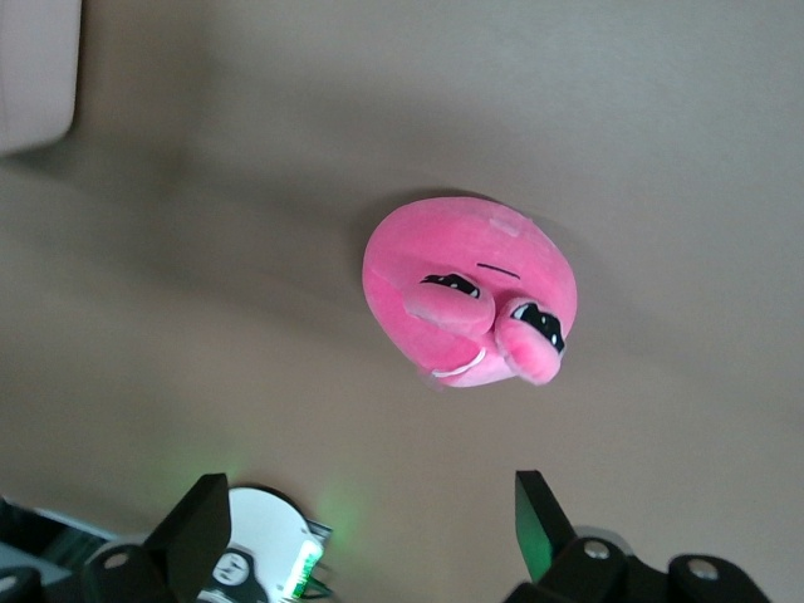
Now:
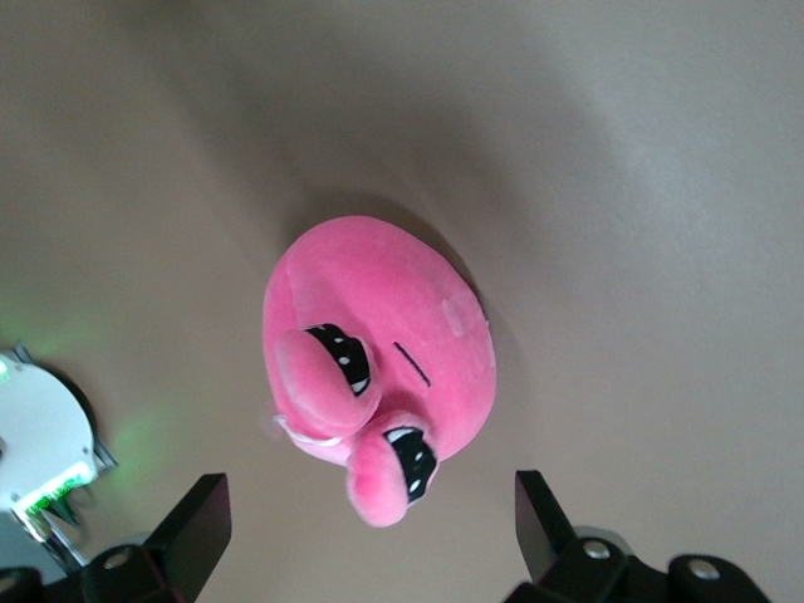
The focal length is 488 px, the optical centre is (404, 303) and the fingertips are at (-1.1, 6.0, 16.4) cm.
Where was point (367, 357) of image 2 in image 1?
[466, 279]
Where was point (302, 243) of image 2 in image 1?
[370, 249]
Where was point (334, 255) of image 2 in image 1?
[399, 238]
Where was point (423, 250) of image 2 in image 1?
[454, 200]
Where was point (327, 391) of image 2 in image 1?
[457, 302]
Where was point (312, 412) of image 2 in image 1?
[457, 321]
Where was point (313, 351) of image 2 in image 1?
[431, 288]
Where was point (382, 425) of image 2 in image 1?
[505, 312]
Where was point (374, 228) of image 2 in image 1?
[412, 207]
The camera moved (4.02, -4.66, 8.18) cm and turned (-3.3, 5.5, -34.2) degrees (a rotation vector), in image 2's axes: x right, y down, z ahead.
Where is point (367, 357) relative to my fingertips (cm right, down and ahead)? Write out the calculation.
Same point in image 1: (466, 279)
Lens distortion: small
Corrected for the turn = (466, 279) rotated by (3.3, -5.5, 34.2) degrees = (432, 278)
Shift in y = 278 - 357 = -79 px
Pixels from centre = 278 - 303 = -25 px
Depth = (focal length × move down - pixels from centre × move ahead) / shift = (488 × (-4.66) - (-25) × 8.18) / (-79) = (-2274.08 - (-204.5)) / (-79) = -2069.58 / (-79) = 26.2 cm
Right of the camera = (x - centre x) × depth / focal length = (367 - 404) × 26.2 / 488 = -2.0 cm
Down from the camera = (y - centre y) × depth / focal length = (357 - 303) × 26.2 / 488 = 2.9 cm
From the fingertips = (right, down, depth) - fingertips = (-2.0, 2.9, 26.2) - (-1.1, 6.0, 16.4) = (-0.9, -3.1, 9.8) cm
Would closing now pinch that exact spot? no
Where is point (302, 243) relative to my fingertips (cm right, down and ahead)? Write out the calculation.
Same point in image 1: (370, 249)
Lens distortion: small
Corrected for the turn = (370, 249) rotated by (3.3, -5.5, 34.2) degrees = (370, 198)
Shift in x = 370 - 302 = 68 px
Pixels from centre = 370 - 404 = -34 px
Depth = (focal length × move right - pixels from centre × move ahead) / shift = (488 × 4.02 - (-34) × 8.18) / 68 = (1961.76 - (-278.12)) / 68 = 2239.88 / 68 = 32.9 cm
Right of the camera = (x - centre x) × depth / focal length = (302 - 404) × 32.9 / 488 = -6.9 cm
Down from the camera = (y - centre y) × depth / focal length = (243 - 303) × 32.9 / 488 = -4.0 cm
From the fingertips = (right, down, depth) - fingertips = (-6.9, -4.0, 32.9) - (-1.1, 6.0, 16.4) = (-5.8, -10.0, 16.5) cm
Would closing now pinch that exact spot? no
